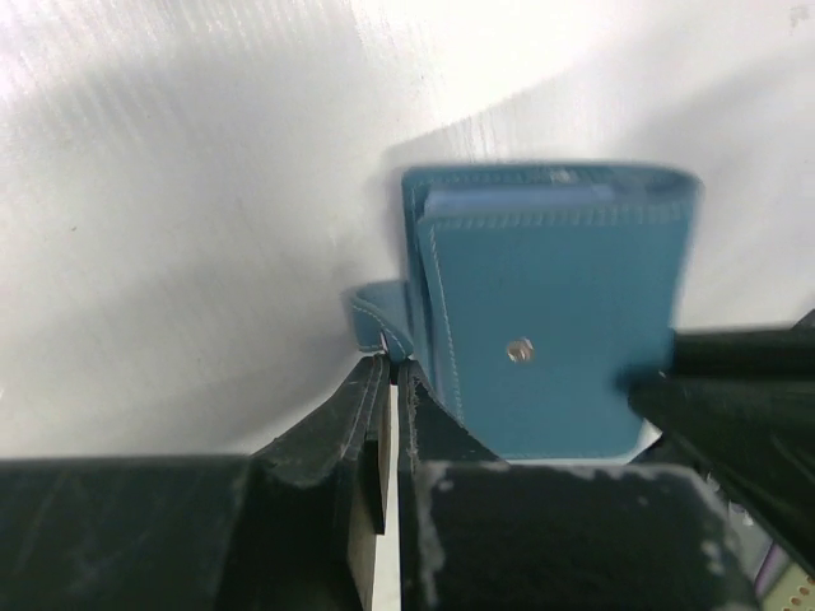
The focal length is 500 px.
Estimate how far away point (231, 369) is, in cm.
14.8
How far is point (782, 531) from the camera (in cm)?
13.8
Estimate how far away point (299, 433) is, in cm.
8.8
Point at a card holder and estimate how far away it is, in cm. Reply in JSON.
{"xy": [536, 298], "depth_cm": 14.6}
